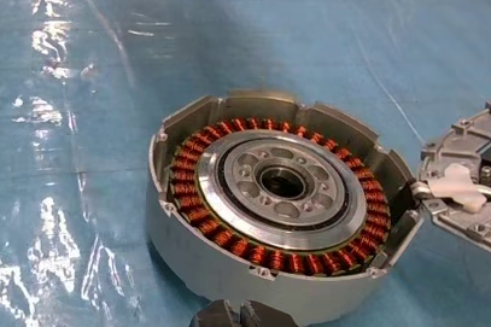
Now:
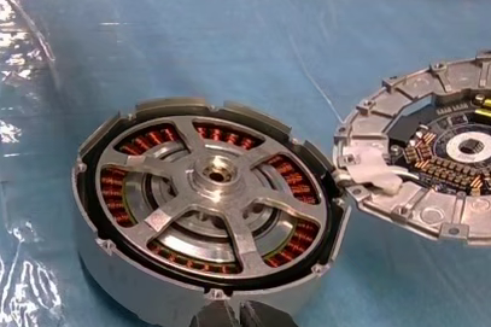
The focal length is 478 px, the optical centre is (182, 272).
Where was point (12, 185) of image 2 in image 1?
[89, 176]
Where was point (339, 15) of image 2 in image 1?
[409, 21]
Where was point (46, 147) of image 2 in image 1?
[121, 141]
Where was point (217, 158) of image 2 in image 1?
moved
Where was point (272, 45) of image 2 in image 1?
[341, 49]
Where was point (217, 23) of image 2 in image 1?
[286, 26]
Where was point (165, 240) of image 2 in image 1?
moved
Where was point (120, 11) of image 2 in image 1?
[190, 12]
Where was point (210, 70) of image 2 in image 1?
[280, 72]
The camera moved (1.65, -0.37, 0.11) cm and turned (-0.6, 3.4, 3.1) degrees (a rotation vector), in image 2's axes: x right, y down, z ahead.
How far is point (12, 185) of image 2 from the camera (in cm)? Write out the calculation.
Same point in image 1: (89, 176)
Lens distortion: small
Without the rotation = (89, 176) rotated by (0.6, -3.4, -3.1) degrees = (54, 175)
Disparity in x = 54 - 12 = 42 px
Pixels from centre = 54 - 182 = -128 px
Depth = (focal length × move right - pixels from centre × move ahead) / disparity = (478 × 1.65 - (-128) × 0.11) / 42 = (788.7 - (-14.08)) / 42 = 802.78 / 42 = 19.1 cm
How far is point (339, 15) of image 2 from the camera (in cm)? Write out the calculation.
Same point in image 1: (409, 21)
Lens distortion: small
Without the rotation = (409, 21) rotated by (0.6, -3.4, -3.1) degrees = (363, 10)
Disparity in x = 363 - 339 = 24 px
Pixels from centre = 363 - 182 = 181 px
Depth = (focal length × move right - pixels from centre × move ahead) / disparity = (478 × 1.65 - 181 × 0.11) / 24 = (788.7 - 19.91) / 24 = 768.79 / 24 = 32.0 cm
